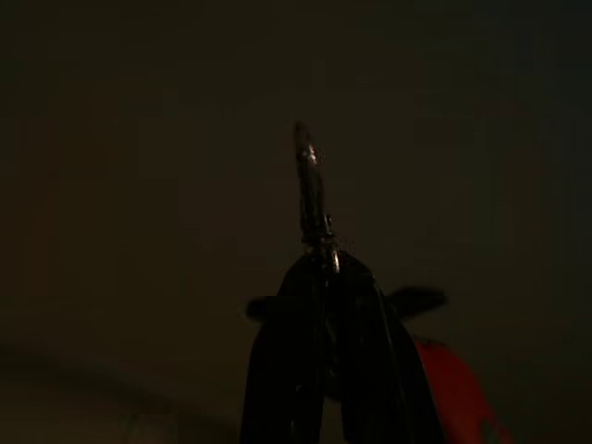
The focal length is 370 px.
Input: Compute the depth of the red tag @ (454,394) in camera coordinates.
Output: Around 11.5 centimeters
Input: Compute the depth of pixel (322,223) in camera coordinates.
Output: Around 10.4 centimeters
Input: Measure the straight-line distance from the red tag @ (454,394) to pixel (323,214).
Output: Around 7.0 centimeters
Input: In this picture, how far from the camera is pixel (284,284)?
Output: Around 9.6 centimeters
